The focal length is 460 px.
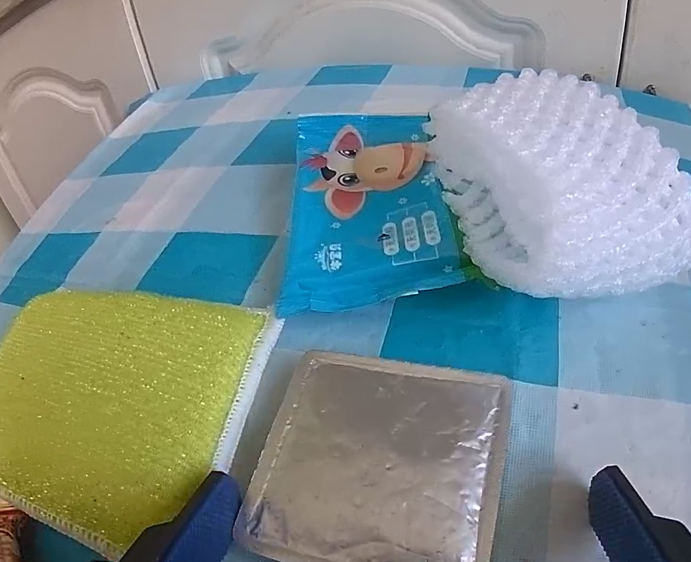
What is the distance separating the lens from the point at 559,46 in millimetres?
292

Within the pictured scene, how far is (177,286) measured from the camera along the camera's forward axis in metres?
0.186

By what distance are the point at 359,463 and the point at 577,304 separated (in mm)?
94

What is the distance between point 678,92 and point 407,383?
1.110ft

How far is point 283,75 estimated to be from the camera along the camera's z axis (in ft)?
1.148

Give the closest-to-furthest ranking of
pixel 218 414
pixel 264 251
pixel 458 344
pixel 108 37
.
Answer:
1. pixel 218 414
2. pixel 458 344
3. pixel 264 251
4. pixel 108 37

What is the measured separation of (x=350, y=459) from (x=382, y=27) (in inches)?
12.73

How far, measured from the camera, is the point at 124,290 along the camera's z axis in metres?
0.192

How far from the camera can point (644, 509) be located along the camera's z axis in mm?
73

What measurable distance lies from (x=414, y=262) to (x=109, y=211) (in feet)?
0.627

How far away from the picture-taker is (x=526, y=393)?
0.417ft

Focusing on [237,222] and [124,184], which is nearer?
[237,222]

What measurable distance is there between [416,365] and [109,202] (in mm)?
218

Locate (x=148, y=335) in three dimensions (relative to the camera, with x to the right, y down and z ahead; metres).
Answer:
(-0.064, 0.015, 0.139)

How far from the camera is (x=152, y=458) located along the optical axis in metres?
0.108

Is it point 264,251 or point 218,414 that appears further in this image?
point 264,251

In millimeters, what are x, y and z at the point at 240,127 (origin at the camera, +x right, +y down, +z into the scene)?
(-71, -101, 287)

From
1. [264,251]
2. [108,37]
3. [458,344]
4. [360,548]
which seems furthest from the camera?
[108,37]

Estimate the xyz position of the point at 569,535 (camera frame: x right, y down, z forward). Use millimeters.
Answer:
(56, 64, 95)

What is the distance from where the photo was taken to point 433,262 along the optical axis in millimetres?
152

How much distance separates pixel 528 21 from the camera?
28.6 centimetres

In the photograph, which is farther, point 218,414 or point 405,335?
point 405,335

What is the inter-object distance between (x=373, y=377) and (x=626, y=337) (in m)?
0.087
